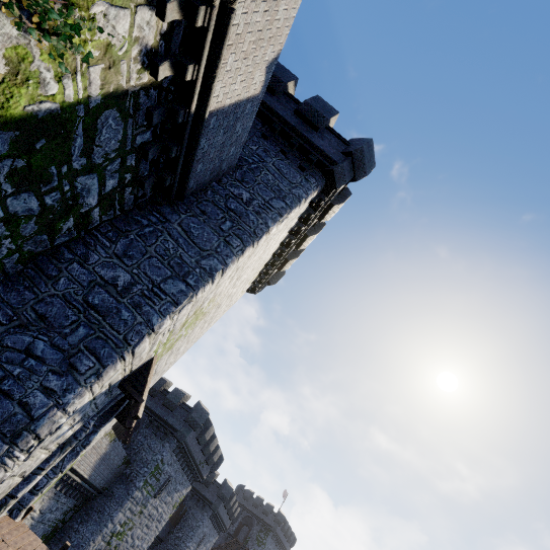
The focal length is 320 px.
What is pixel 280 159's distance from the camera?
12.6m

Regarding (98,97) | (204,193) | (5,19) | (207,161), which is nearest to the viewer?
(5,19)

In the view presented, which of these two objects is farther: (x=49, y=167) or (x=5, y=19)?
(x=49, y=167)

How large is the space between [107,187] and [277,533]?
74.4 m

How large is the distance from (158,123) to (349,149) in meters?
9.06

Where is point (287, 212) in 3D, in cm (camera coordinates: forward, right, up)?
(1144, 41, 226)

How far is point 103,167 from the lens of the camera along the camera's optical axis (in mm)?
6721

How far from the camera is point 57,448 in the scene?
813 cm

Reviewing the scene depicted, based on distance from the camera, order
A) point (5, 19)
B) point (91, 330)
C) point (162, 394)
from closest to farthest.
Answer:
point (5, 19) → point (91, 330) → point (162, 394)

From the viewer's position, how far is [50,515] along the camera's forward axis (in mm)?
20541

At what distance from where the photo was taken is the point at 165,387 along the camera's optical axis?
31.7 metres

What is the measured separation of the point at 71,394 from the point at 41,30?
602 centimetres

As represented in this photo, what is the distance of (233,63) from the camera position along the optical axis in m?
6.84

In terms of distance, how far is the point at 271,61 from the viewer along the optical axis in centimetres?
804

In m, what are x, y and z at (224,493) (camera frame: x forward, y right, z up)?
(42.01, -6.50, -27.66)

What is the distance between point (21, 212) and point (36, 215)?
35 centimetres

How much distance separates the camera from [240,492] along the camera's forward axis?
6796 cm

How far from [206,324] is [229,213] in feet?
23.0

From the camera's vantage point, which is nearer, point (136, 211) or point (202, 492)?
point (136, 211)

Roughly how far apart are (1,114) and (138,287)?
14.1 ft

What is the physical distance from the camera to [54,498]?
19.8 metres

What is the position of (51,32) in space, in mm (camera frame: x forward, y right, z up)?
(4019, -2904, 3144)

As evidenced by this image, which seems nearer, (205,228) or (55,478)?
(205,228)
